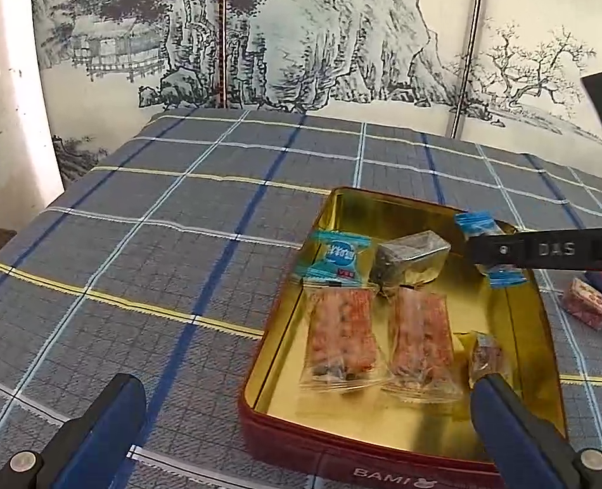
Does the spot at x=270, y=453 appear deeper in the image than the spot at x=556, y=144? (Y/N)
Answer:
N.
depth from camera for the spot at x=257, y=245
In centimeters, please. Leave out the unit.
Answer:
35.2
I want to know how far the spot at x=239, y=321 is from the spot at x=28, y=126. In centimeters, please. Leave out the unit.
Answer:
94.7
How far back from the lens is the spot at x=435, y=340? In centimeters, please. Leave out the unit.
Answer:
24.8
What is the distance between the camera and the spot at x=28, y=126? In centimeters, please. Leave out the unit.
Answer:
82.0
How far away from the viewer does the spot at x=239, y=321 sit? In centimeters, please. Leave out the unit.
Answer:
27.7
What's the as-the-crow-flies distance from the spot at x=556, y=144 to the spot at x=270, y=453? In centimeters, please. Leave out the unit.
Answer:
85.0
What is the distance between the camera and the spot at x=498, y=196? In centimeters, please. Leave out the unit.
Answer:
47.4
